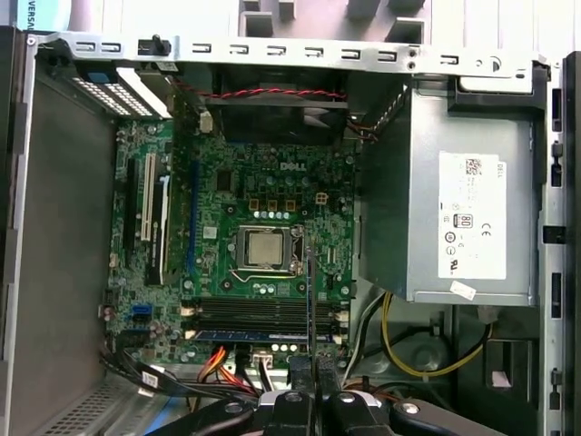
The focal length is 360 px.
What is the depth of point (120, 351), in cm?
30.3
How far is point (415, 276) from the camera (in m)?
0.221
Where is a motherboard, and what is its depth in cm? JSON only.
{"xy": [229, 232], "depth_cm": 36.1}
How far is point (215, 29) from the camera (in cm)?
38.1
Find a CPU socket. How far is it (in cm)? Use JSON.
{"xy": [265, 247], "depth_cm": 35.6}
